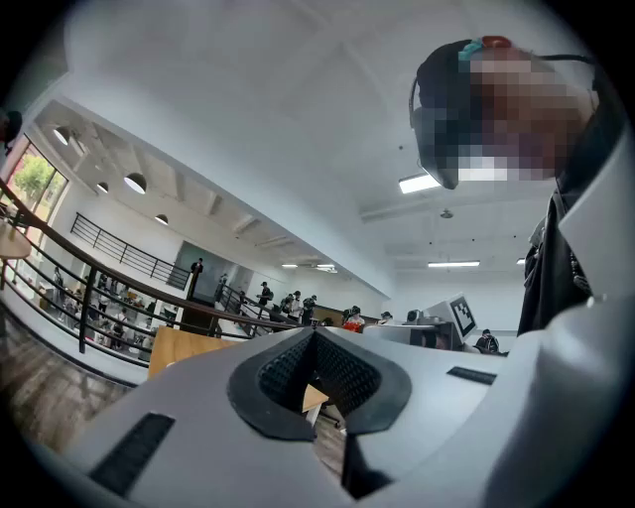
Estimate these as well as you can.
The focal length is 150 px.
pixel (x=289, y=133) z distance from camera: 166.0 centimeters
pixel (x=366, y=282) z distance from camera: 272.5 centimeters
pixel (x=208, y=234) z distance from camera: 490.1 centimeters
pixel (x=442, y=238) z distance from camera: 249.3 centimeters
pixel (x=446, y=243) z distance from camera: 253.3 centimeters
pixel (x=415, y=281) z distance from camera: 356.6 centimeters
